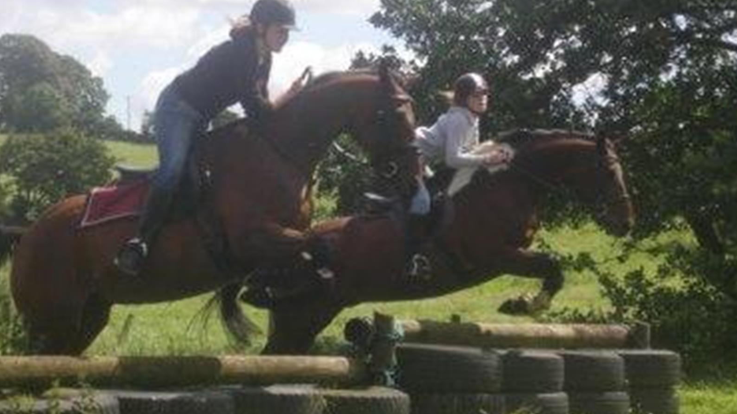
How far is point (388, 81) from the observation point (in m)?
9.47

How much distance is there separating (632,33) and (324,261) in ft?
45.6

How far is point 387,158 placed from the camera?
9360 millimetres

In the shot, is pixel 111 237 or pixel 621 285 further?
pixel 621 285

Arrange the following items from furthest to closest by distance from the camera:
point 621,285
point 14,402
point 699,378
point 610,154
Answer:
point 621,285, point 699,378, point 610,154, point 14,402

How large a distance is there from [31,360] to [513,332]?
5.35 meters

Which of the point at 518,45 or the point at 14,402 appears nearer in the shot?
the point at 14,402

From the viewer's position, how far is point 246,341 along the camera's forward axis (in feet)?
34.2

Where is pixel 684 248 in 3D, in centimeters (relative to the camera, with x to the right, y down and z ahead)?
(471, 62, 2138)

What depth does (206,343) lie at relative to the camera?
18518mm

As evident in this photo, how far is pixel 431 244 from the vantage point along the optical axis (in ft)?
38.9

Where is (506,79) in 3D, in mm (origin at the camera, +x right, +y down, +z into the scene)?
(2135, -1974, 22069)

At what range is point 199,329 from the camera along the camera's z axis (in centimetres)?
2171

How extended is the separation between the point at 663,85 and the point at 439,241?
10.7 m

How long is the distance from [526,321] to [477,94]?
11974 millimetres

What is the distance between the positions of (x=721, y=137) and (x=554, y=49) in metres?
3.23

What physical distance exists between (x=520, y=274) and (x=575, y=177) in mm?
1198

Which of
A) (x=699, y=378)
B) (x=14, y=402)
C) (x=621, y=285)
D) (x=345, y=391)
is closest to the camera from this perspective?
(x=14, y=402)

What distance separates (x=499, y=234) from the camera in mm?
11894

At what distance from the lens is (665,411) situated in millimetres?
12708

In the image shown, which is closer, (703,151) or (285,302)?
(285,302)

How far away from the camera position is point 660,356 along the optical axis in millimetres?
12583

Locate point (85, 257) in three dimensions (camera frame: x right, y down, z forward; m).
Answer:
(-1.86, 0.33, 9.37)
